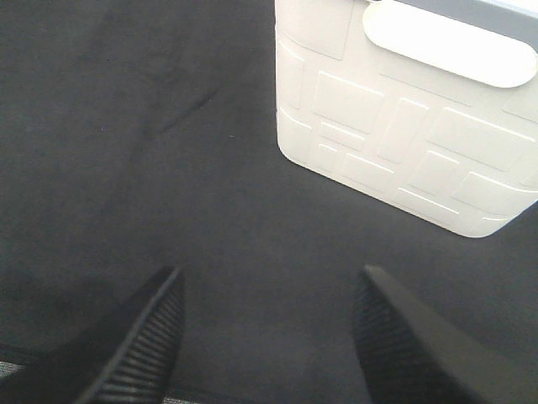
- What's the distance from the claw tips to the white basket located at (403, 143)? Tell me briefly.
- It's 20.9 centimetres.
